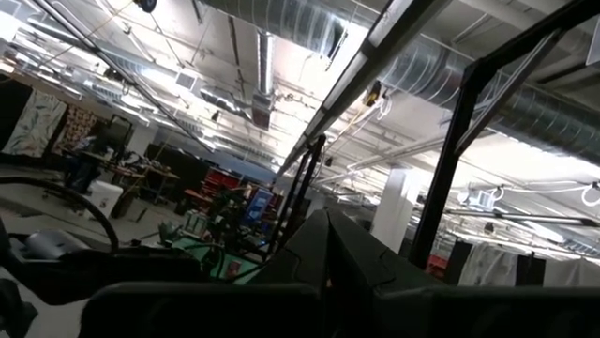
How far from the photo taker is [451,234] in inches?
198.78

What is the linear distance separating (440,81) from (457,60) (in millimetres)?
184

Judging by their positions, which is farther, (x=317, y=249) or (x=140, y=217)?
(x=140, y=217)

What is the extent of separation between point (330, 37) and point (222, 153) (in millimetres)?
3629

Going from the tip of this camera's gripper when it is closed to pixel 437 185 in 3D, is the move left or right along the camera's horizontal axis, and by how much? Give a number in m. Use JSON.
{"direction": "right", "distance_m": 0.315}

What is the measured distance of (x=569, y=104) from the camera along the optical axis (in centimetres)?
235.4

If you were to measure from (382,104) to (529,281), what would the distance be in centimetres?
226.7

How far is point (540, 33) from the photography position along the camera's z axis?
58.6 cm

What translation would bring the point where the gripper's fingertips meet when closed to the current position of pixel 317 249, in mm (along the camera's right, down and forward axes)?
(-6, 0, -37)

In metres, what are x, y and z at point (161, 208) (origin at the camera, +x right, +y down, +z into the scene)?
(-2.484, 0.659, 5.356)

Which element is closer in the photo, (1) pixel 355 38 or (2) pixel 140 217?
(1) pixel 355 38

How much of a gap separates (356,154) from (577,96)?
3266mm

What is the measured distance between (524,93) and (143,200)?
5.57 metres

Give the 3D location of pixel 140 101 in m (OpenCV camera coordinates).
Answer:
(-2.927, -1.260, 5.456)

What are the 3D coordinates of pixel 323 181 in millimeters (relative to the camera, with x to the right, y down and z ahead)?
(404, 184, 5613)

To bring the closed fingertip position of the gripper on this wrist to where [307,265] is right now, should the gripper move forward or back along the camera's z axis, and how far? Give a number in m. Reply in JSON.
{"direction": "back", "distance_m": 0.044}

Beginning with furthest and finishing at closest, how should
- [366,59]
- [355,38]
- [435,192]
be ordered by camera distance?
[355,38], [366,59], [435,192]

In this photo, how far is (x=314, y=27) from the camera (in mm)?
2323

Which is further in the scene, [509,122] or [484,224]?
[484,224]

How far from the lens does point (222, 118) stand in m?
5.53

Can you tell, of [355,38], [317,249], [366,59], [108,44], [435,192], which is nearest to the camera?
[317,249]

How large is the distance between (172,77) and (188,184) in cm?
183.6

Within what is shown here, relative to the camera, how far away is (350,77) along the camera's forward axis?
82.78 inches

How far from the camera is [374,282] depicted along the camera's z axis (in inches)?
2.37

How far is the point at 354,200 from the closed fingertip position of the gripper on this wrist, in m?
5.57

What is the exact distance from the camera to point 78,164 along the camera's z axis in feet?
17.27

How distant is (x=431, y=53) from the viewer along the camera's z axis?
7.392ft
